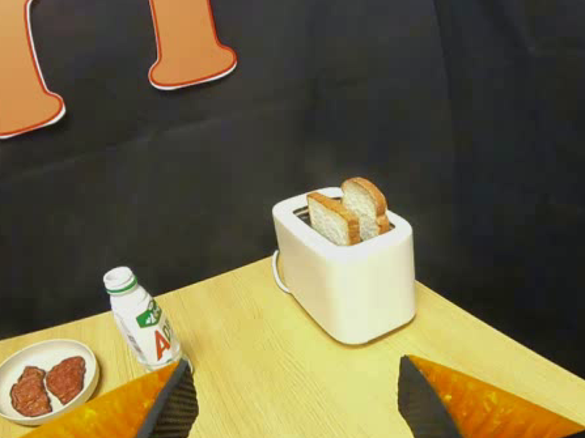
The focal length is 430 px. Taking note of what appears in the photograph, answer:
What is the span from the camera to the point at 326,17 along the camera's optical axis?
2.076 feet

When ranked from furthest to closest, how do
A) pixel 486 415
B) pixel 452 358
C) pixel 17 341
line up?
1. pixel 17 341
2. pixel 452 358
3. pixel 486 415

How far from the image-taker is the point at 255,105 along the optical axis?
2.110ft

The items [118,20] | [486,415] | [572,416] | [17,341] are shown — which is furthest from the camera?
[17,341]

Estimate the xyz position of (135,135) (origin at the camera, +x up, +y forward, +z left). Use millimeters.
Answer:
(139, 586, 235)

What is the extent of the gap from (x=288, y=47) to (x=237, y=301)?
1.556ft

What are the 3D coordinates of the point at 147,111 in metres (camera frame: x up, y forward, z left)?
(0.178, 0.580, 0.217)

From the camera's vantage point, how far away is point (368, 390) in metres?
0.446

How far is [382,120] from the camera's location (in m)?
0.744

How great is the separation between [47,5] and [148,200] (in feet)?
1.245

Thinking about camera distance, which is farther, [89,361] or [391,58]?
[391,58]

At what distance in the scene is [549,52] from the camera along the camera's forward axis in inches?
24.14

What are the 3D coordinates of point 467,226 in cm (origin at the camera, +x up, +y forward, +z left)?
(-2.7, 92.0, -40.7)

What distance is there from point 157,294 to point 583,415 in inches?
25.85

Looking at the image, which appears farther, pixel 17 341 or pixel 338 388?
pixel 17 341

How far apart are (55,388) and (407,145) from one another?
0.769m

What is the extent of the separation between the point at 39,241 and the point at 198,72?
0.392 meters

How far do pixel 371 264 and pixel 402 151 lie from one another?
1.353 feet

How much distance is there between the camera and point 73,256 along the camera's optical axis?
2.006 ft

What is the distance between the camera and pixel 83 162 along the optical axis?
0.569 metres

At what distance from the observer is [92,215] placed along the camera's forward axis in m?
0.601

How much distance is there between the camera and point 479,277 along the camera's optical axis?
0.975 meters

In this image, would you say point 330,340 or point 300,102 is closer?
point 330,340
